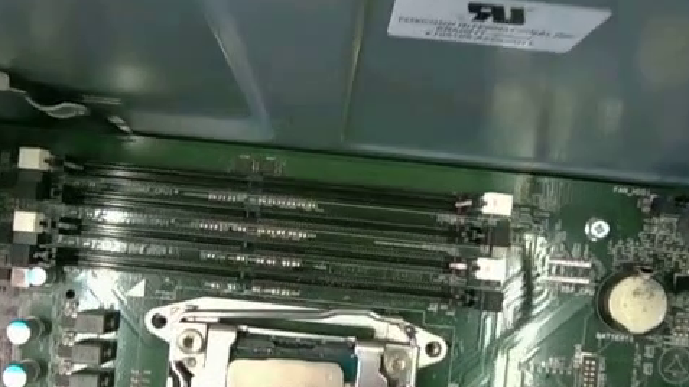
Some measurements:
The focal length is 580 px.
Operator: Work out how far the coin battery at (624, 299) is from the cpu cover at (397, 376). (in centimetres)
Robot: about 8.0 cm
Operator: Measure the width of the coin battery from the image. (in centimetres)
Robot: about 2.3 cm
Operator: Depth estimate for the coin battery, please. (in centimetres)
Robot: about 19.1 cm
